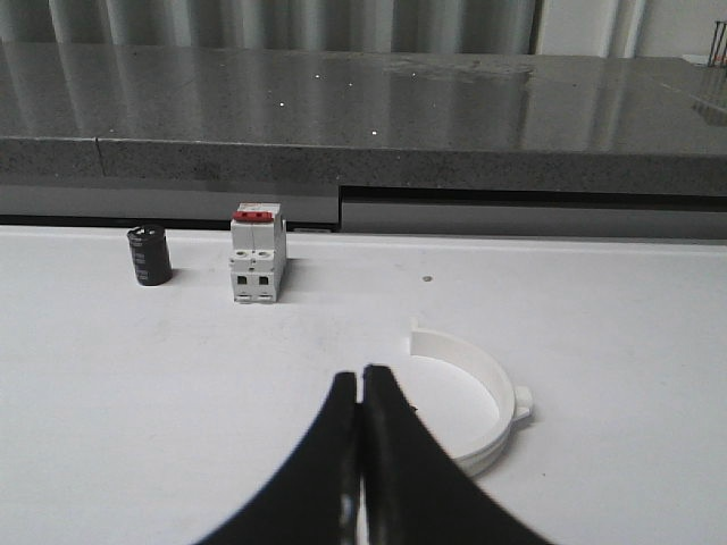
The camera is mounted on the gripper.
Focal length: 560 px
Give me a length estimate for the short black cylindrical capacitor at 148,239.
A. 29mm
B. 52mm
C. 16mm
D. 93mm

B.

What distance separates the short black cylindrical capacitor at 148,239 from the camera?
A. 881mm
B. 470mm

B.

